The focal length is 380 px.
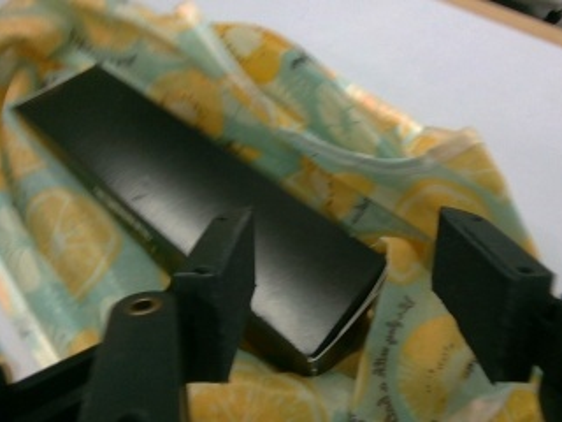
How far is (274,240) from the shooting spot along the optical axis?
14.5cm

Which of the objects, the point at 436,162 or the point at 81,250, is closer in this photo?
the point at 436,162

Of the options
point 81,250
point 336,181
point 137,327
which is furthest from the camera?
point 336,181

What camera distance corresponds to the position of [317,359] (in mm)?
126

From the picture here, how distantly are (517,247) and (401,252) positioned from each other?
7.7 cm

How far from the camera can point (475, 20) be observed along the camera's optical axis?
34.3 centimetres

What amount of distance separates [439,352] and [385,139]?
86 millimetres

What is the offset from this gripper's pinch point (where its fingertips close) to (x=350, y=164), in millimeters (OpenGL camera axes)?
(10, 25, -43)

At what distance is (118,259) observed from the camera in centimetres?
15.7

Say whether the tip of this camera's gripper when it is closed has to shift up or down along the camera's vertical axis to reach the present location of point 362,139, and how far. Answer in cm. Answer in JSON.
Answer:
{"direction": "up", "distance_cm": 3.6}

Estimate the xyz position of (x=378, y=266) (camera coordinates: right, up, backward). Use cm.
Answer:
(3.6, -2.0, -13.9)

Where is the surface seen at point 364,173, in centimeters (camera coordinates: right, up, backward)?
(3.4, 1.5, -15.2)

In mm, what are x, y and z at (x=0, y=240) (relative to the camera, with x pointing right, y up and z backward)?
(-117, -12, -170)

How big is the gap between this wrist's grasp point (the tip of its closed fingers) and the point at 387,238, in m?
0.056

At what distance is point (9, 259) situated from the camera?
0.165 meters

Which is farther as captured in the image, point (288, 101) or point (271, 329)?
point (288, 101)

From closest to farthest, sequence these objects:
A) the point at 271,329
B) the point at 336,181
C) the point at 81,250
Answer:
the point at 271,329 < the point at 81,250 < the point at 336,181

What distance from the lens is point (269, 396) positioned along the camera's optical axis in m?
0.131

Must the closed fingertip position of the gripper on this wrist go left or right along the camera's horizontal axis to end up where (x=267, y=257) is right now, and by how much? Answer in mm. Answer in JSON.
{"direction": "left", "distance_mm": 23}

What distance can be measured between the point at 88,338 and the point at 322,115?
0.123m

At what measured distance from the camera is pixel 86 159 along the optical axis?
0.171 meters

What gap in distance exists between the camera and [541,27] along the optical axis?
36.9 centimetres

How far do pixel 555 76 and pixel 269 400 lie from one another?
1.080 feet

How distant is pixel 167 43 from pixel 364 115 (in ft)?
0.368

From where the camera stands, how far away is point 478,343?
0.080 meters

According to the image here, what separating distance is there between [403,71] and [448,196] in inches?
7.76

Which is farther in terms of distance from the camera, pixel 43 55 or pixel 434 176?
pixel 43 55
